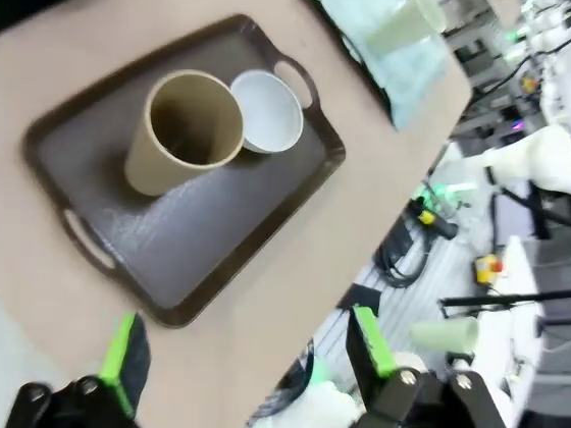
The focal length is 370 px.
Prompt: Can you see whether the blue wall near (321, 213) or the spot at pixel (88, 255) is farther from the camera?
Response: I don't see any blue wall in this image.

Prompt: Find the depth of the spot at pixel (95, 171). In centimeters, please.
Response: About 38.5 centimeters from the camera.

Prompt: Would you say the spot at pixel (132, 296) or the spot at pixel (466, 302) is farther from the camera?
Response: The spot at pixel (466, 302) is more distant.

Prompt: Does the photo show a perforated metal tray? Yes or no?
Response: No.

